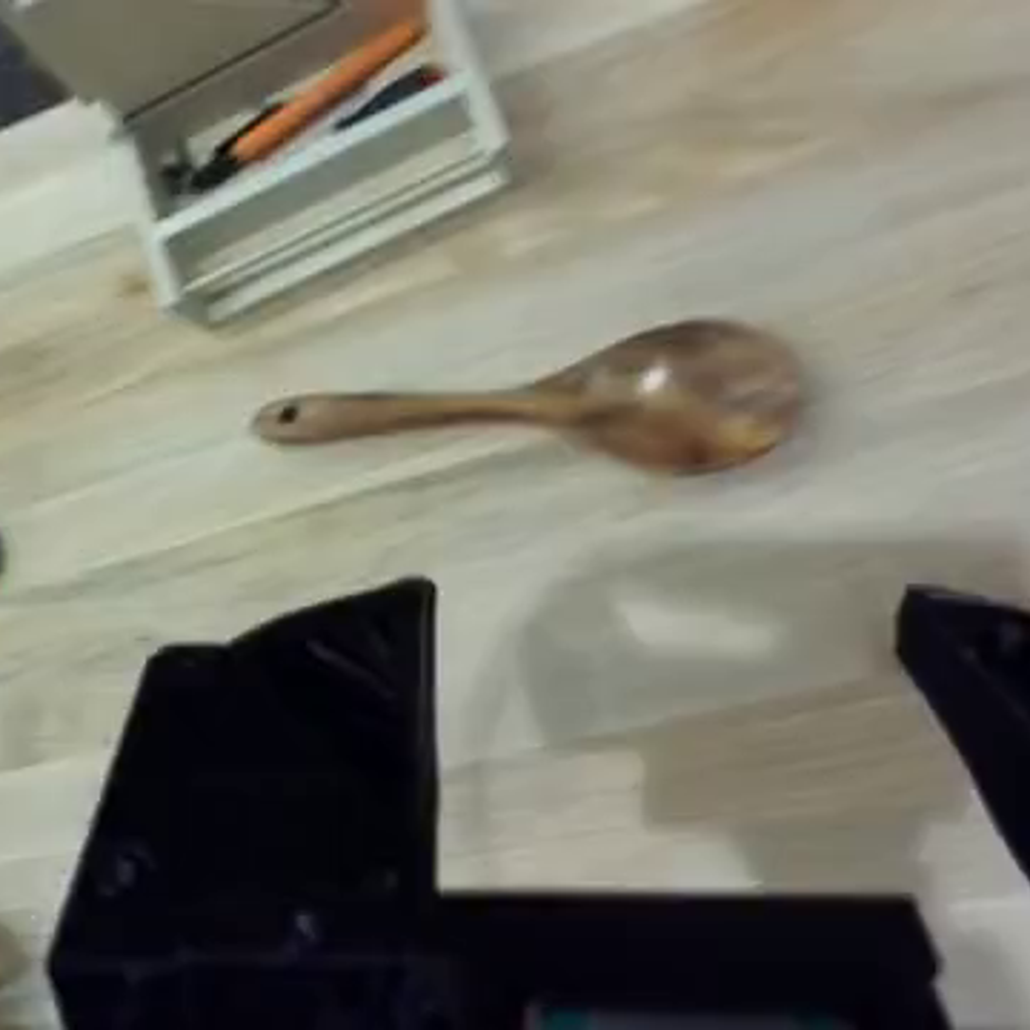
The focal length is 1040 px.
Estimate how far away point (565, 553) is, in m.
0.48
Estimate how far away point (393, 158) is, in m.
0.52
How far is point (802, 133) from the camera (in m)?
0.47
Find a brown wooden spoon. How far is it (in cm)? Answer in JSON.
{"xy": [682, 399], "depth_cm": 45.0}
